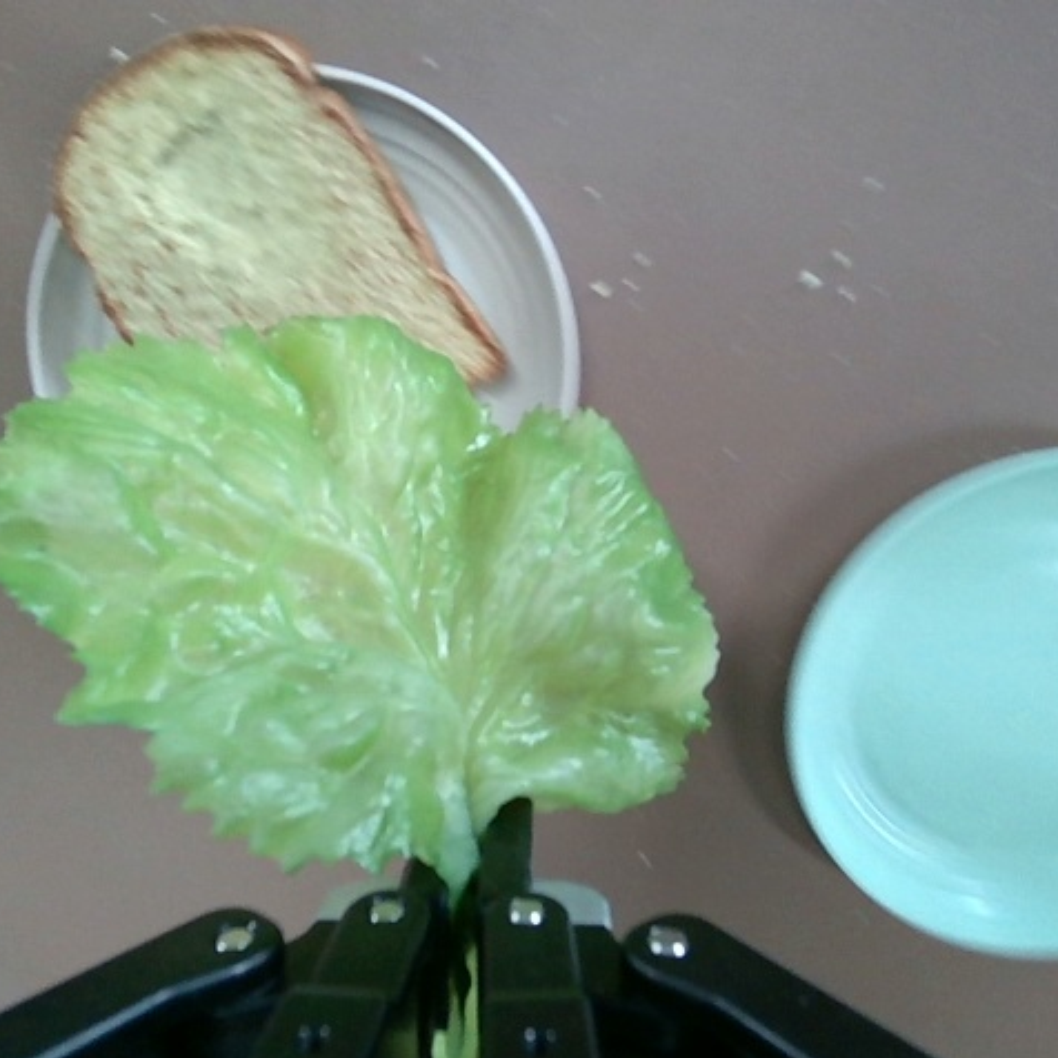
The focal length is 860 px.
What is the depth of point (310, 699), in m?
0.135
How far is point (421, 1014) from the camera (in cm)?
11.3
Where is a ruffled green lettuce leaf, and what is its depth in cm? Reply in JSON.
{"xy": [383, 616], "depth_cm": 14.0}
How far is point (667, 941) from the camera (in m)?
0.108
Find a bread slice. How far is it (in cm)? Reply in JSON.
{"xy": [230, 198], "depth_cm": 28.5}
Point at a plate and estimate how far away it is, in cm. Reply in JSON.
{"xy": [1014, 716], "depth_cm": 33.6}
